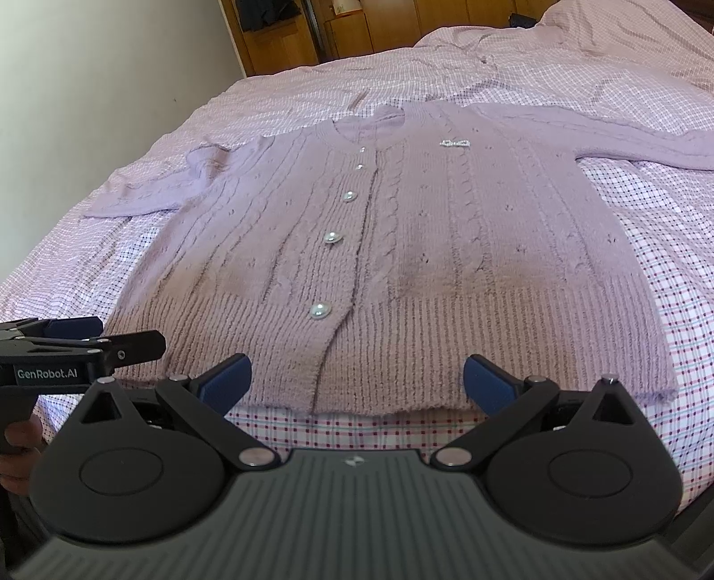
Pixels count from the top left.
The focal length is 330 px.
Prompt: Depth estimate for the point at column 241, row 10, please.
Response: About 257 cm

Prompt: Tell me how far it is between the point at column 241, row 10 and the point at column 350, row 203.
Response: About 396 cm

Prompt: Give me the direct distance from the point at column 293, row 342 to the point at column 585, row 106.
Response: About 59 cm

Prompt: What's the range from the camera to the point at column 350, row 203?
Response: About 28 cm

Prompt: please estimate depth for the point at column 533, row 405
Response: About 7 cm

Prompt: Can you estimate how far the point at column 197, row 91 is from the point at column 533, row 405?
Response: About 346 cm

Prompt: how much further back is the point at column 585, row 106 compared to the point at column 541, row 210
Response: About 19 cm

